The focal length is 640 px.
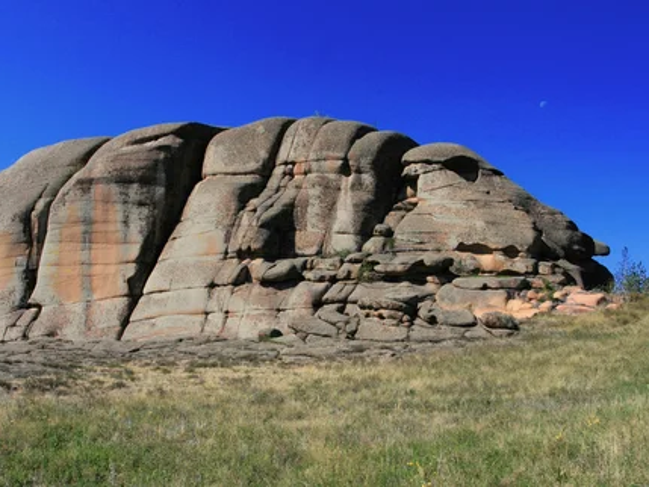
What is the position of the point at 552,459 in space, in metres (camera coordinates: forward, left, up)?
(7.80, -2.78, -2.63)

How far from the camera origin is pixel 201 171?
1574 inches

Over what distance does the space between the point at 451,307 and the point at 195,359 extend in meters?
12.0

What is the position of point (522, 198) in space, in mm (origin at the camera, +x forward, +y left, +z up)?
(35249, -10918, 2461)

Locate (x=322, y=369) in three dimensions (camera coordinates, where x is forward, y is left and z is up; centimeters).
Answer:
(2119, 5, -419)

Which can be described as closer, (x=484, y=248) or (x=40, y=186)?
(x=484, y=248)

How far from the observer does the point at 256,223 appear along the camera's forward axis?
34.9 meters

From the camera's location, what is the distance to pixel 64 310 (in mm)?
36315

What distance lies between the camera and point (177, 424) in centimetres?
1160

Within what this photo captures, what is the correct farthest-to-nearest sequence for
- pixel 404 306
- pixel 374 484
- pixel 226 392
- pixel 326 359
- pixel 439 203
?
pixel 439 203 → pixel 404 306 → pixel 326 359 → pixel 226 392 → pixel 374 484

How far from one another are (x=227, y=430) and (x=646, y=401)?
740cm

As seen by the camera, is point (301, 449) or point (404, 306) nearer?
point (301, 449)

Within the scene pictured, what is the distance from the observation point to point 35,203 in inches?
1565

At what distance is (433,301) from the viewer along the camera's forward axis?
3039cm

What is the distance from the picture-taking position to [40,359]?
1000 inches

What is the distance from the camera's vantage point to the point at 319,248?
35437 millimetres

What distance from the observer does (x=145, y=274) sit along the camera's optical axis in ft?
121

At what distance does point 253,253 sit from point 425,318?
10.6 m

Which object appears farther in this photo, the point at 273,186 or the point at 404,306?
the point at 273,186

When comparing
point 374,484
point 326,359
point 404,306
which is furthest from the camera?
point 404,306

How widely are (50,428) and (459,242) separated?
989 inches

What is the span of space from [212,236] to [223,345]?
888cm

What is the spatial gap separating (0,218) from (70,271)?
659cm
